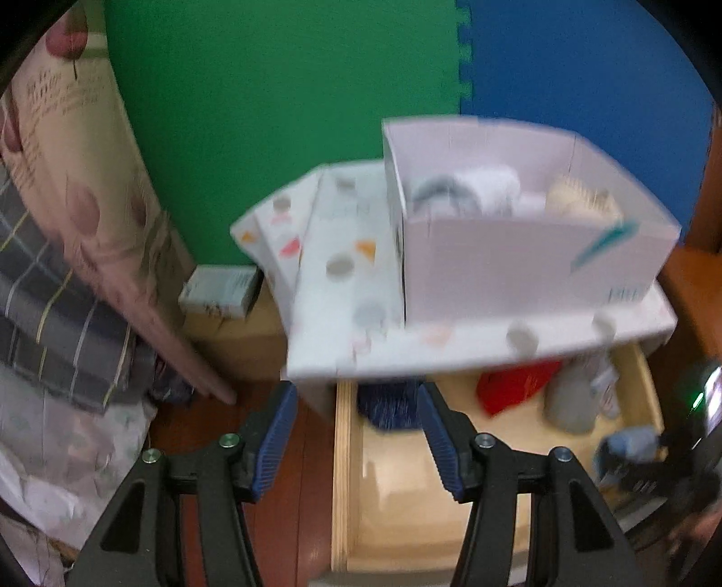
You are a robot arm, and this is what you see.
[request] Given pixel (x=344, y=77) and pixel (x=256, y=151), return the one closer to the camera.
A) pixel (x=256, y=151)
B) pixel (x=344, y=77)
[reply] B)
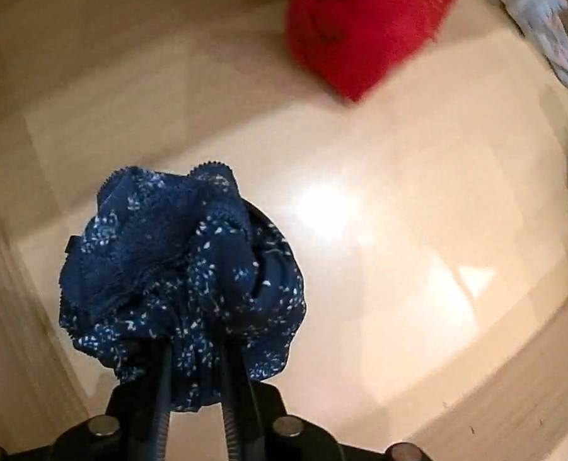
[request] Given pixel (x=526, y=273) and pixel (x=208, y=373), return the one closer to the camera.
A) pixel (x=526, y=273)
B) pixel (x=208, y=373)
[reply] B)
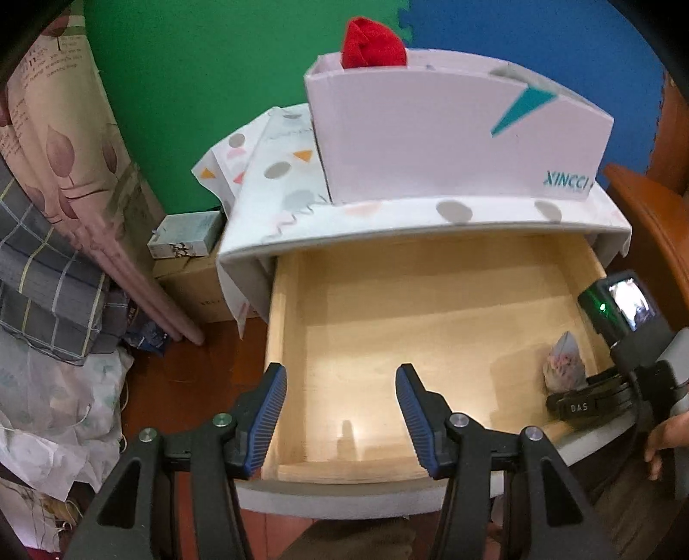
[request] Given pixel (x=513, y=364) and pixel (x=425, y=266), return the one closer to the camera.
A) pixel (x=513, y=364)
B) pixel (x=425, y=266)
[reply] A)
